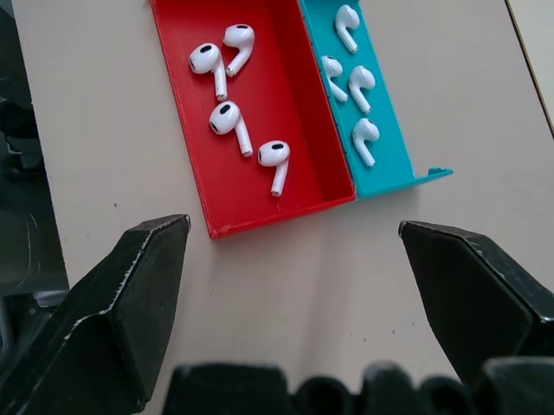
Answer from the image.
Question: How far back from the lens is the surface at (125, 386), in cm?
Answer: 6.5 cm, roughly.

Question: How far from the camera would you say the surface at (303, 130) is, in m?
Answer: Roughly 0.206 m from the viewpoint.

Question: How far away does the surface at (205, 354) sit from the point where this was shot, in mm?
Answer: Estimated at 164 mm.

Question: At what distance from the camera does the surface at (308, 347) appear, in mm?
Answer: It's about 183 mm away.

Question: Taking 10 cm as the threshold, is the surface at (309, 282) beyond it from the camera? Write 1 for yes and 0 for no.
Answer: 1

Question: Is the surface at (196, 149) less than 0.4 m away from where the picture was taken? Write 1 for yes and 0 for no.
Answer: 1

